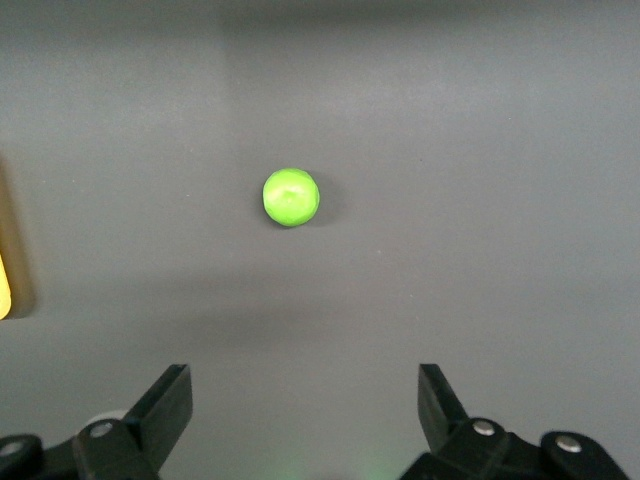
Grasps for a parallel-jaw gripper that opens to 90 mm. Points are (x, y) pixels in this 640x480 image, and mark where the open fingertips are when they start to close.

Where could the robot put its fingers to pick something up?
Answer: [[262, 178], [319, 216]]

